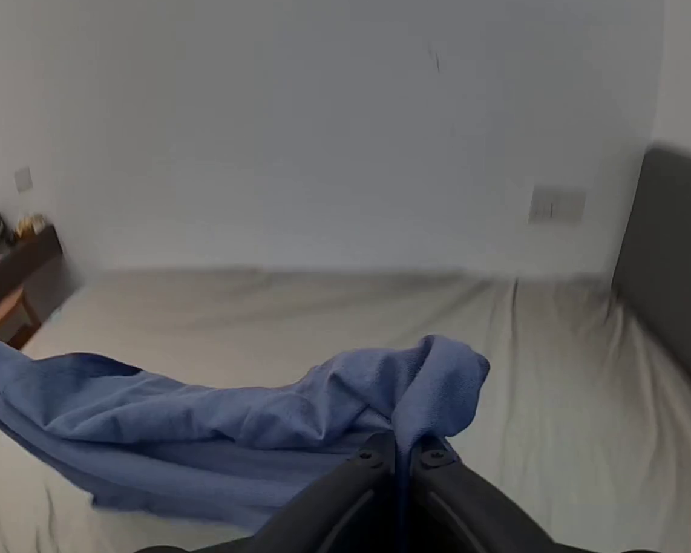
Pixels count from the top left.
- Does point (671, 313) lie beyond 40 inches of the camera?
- nope
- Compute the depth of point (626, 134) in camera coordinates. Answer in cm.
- Depth: 68.8 centimetres.
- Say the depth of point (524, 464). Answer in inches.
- It's 17.6 inches away.
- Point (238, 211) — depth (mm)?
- It's about 1050 millimetres away.
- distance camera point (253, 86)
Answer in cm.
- Estimated at 85.1 centimetres.
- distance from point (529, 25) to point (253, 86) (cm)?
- Somewhere around 74.3 centimetres.
